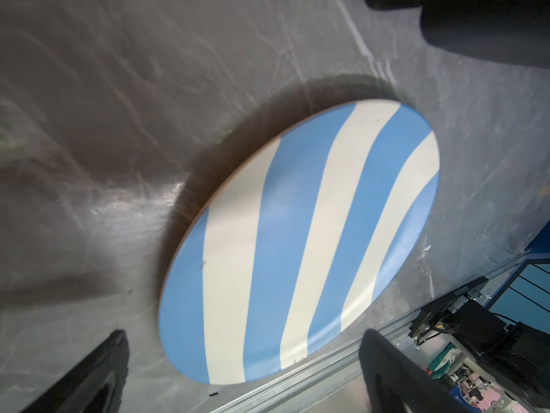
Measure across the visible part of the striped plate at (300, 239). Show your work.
Physical size ≈ 18.8 cm
Edges: (174, 366), (422, 117)
Apparent size = √((422 − 174)² + (366 − 117)²) = 351 px
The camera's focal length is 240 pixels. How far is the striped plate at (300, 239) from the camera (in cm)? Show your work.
Depth = focal length × physical size ÷ apparent size = 240 × 18.8 ÷ 351 = 12.9 cm
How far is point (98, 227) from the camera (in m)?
0.089
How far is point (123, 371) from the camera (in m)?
0.090
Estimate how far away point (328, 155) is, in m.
0.114
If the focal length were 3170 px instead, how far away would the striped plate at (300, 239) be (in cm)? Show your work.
Depth = focal length × physical size ÷ apparent size = 3170 × 18.8 ÷ 351 = 169.8 cm
